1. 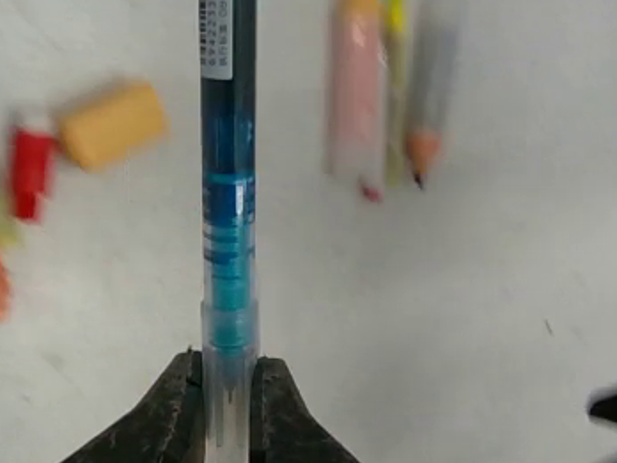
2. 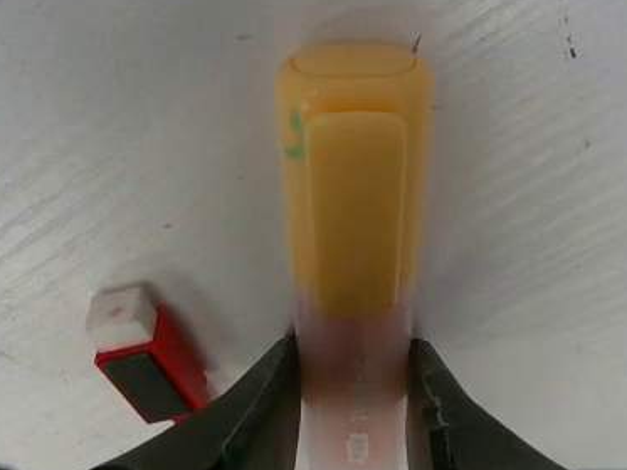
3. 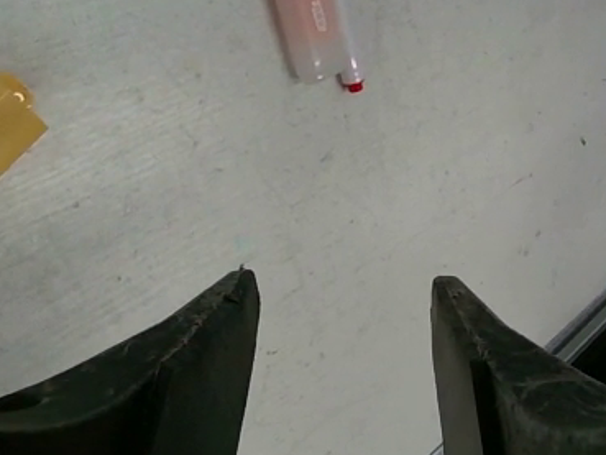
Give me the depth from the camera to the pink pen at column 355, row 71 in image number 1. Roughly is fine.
Approx. 14 inches
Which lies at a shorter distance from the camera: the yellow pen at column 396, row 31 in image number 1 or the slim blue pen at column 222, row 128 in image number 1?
The slim blue pen
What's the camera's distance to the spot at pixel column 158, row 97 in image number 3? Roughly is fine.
Approx. 10 inches
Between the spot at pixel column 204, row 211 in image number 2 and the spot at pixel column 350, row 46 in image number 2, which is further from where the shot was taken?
The spot at pixel column 204, row 211 in image number 2
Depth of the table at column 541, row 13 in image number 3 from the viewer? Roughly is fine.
Approx. 14 inches
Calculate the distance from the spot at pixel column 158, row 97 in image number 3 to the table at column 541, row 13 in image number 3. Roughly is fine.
Approx. 10 inches
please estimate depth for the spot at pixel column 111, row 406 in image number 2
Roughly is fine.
Approx. 6 inches
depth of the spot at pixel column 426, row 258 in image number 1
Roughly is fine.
Approx. 16 inches
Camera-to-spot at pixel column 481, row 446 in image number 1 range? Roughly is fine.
Approx. 19 inches
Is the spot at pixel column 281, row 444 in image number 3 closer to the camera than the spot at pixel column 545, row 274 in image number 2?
No
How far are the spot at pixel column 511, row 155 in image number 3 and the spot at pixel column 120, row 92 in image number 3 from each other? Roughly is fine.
Approx. 10 inches
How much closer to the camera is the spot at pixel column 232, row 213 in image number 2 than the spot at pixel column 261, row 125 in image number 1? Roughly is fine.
8 inches
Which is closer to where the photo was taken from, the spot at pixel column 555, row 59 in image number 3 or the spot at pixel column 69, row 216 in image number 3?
The spot at pixel column 69, row 216 in image number 3
